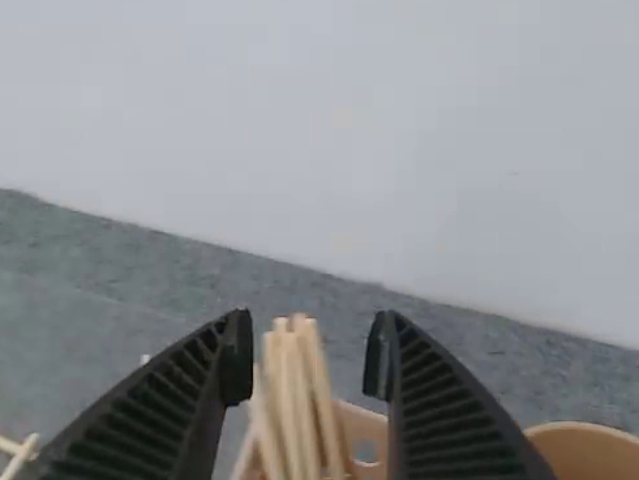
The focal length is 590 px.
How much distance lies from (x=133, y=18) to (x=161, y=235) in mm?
175

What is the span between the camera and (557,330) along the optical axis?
19.98 inches

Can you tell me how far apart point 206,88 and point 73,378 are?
0.222m

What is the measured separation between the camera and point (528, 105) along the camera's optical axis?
398 mm

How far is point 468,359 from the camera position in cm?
44.6

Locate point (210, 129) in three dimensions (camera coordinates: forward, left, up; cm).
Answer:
(45.5, 8.5, 8.6)

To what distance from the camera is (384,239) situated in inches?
19.17

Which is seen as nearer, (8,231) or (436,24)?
(436,24)

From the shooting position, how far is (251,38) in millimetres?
405

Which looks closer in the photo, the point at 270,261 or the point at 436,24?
the point at 436,24

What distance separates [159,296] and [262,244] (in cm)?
10.9

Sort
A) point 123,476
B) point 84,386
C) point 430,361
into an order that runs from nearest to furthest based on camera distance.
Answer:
1. point 123,476
2. point 430,361
3. point 84,386

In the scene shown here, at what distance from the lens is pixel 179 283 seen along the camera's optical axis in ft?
1.491

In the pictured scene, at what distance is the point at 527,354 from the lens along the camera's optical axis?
459 millimetres

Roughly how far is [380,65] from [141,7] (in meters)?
0.173

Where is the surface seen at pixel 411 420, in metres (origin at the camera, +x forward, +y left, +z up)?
(0.092, -0.014, -0.028)

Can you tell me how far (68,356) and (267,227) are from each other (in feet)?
0.618

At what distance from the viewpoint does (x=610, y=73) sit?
378 mm

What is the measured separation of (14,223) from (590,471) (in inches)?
17.51

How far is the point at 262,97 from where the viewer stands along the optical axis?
16.93 inches

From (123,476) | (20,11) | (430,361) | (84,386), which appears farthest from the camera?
(20,11)

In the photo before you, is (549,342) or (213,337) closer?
(213,337)

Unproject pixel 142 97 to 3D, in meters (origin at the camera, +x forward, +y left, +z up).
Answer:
(0.448, 0.137, 0.111)
